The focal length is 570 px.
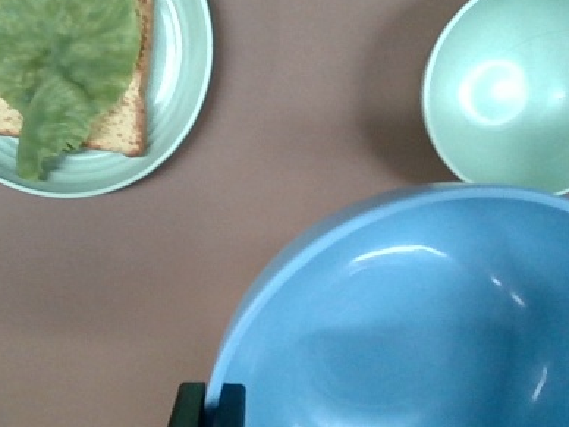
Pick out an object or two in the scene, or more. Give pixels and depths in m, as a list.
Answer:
- mint-green bowl (536, 85): 0.394 m

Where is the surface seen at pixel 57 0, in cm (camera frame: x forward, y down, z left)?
(34.5, -13.2, 14.1)

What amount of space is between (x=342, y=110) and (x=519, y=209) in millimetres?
250

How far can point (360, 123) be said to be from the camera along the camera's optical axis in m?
0.403

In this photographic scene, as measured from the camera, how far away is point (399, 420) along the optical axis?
0.656ft

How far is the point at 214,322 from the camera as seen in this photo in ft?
1.397

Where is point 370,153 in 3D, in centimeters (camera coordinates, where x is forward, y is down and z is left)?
(40.8, -4.2, -6.0)

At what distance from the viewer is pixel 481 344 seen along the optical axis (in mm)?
193

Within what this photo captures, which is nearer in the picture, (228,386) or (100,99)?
(228,386)

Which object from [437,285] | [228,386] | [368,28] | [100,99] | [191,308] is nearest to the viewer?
[228,386]

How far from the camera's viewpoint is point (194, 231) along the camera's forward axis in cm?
41.1

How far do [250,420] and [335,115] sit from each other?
26.2 cm

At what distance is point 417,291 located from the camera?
0.188 meters

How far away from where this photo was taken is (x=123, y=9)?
34.6cm

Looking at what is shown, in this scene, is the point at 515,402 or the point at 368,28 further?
the point at 368,28

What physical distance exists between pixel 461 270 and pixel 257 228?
241 millimetres

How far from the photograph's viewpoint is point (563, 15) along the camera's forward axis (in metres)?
0.365

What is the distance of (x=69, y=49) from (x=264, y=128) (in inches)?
5.43
